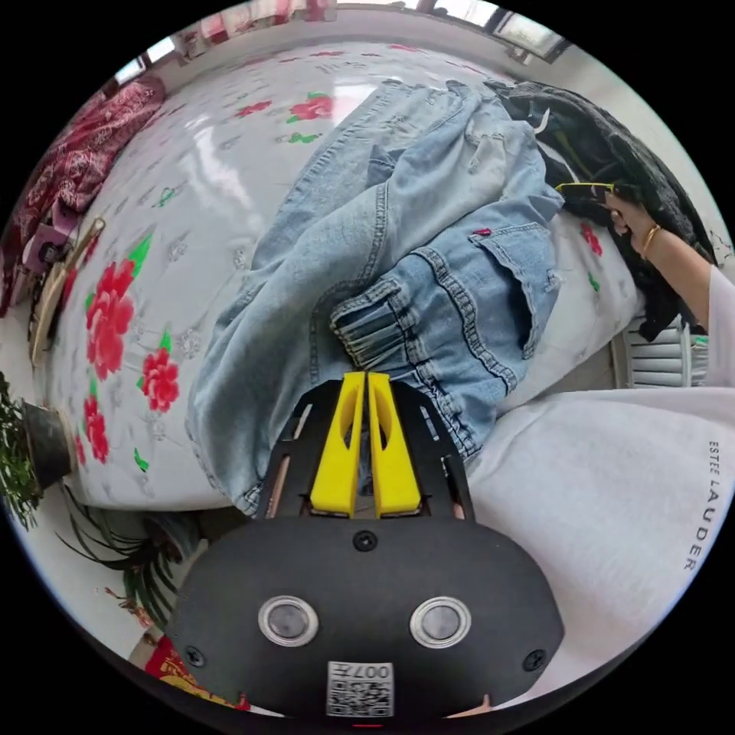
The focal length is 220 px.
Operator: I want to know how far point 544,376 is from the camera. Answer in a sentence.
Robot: From the lens, point 544,376 is about 206 millimeters away.
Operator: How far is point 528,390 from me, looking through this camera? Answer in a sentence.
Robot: Point 528,390 lies at roughly 204 millimeters from the camera.
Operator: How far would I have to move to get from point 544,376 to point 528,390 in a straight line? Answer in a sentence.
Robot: Point 528,390 lies at a distance from point 544,376 of about 32 millimeters.
